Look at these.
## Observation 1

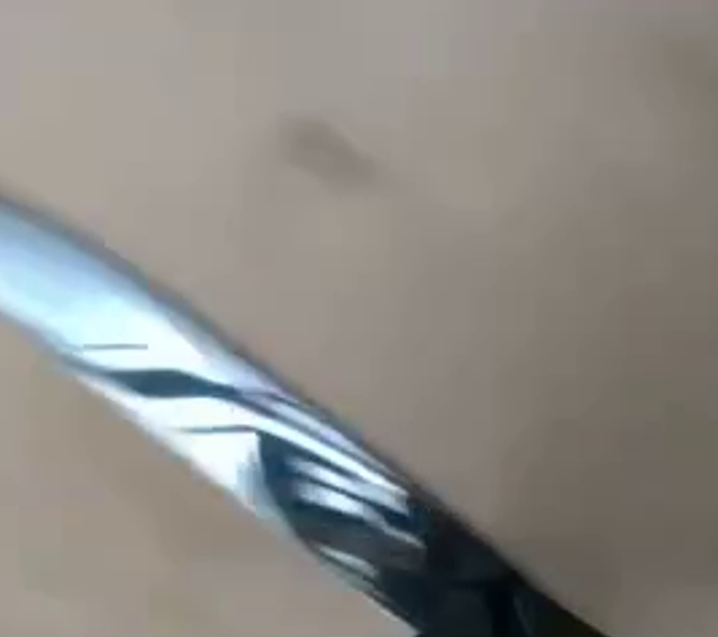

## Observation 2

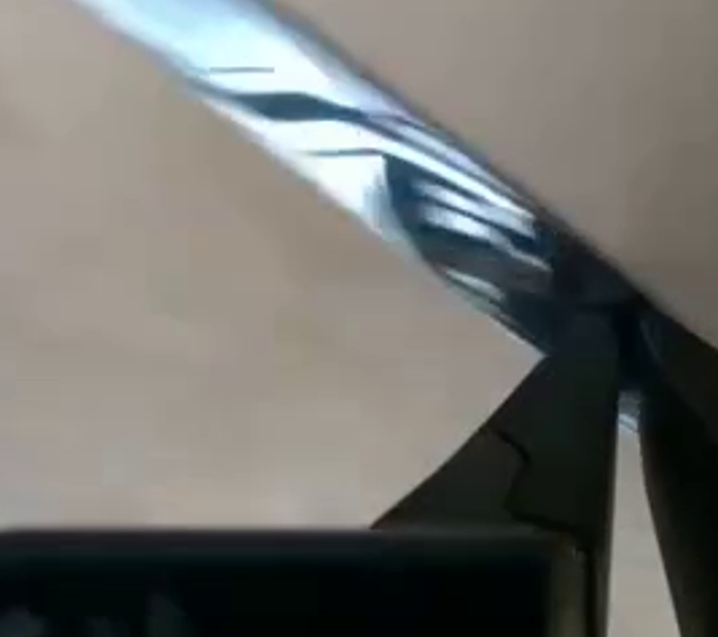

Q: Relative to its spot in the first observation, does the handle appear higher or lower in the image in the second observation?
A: Higher
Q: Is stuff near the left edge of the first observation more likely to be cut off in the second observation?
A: No
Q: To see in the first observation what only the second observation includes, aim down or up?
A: Down
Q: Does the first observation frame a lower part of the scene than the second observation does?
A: No
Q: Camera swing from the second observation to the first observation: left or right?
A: Right
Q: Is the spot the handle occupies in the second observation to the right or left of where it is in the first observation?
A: Right
